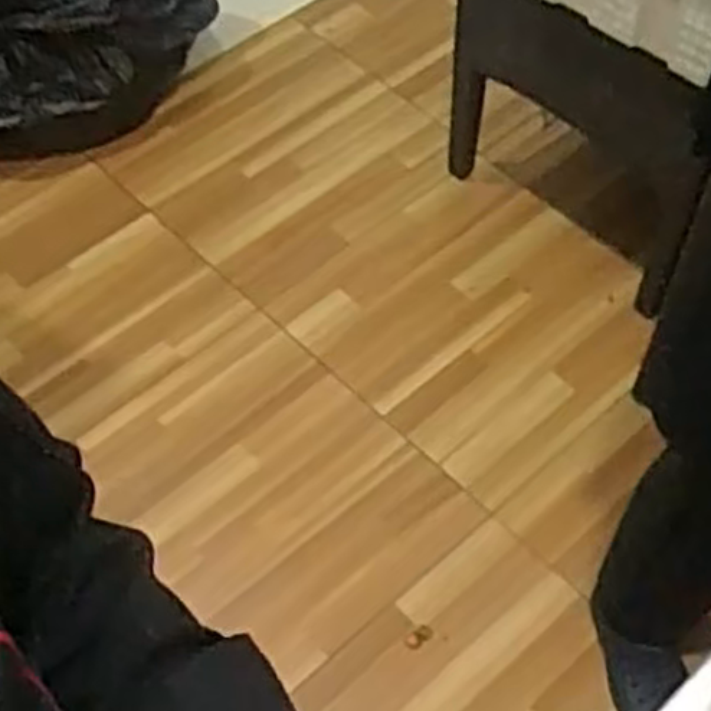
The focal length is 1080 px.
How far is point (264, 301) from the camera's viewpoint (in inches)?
68.53

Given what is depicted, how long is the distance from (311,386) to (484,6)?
1.876ft

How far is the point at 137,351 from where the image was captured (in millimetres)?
1669

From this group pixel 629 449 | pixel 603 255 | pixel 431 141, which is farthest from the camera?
pixel 431 141

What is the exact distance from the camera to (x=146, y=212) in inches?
71.04

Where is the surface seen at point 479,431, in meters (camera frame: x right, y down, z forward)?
(0.183, 0.111, 1.578)

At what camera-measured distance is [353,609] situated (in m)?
1.406

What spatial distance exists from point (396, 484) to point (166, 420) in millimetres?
355

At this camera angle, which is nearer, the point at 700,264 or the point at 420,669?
the point at 420,669

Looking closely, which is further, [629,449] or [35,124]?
[35,124]

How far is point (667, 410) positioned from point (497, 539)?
32.1 centimetres

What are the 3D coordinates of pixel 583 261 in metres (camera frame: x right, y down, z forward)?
(0.356, -0.146, 1.697)

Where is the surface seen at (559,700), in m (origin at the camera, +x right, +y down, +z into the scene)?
(0.256, 0.433, 1.321)

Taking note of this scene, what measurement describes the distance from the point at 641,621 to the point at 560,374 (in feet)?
1.365

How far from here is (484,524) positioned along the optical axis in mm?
1472

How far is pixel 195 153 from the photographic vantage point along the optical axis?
6.184ft

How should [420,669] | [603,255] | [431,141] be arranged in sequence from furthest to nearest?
[431,141] → [603,255] → [420,669]

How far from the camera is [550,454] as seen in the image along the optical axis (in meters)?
1.556

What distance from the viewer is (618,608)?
4.516ft

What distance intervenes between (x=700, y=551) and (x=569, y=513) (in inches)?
7.33

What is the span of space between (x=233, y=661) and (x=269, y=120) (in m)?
1.614

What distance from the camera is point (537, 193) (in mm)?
1856

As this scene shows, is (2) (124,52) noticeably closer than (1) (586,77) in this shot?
No
